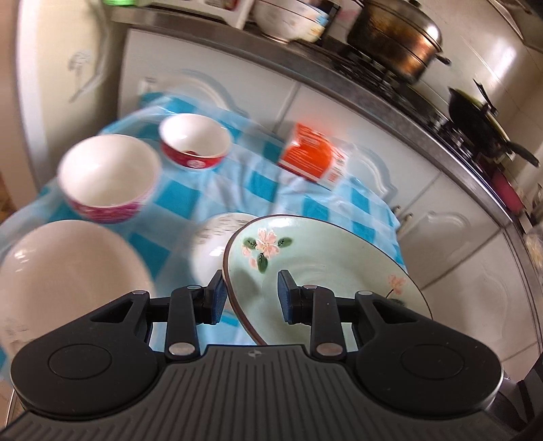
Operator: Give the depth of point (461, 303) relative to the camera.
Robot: roughly 66 cm
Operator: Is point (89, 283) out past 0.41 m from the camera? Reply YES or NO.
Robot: NO
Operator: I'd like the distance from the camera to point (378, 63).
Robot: roughly 51 cm
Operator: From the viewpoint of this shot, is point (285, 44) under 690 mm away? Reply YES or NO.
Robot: YES
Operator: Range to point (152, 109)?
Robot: roughly 42 cm
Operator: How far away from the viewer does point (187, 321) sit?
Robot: roughly 7 cm
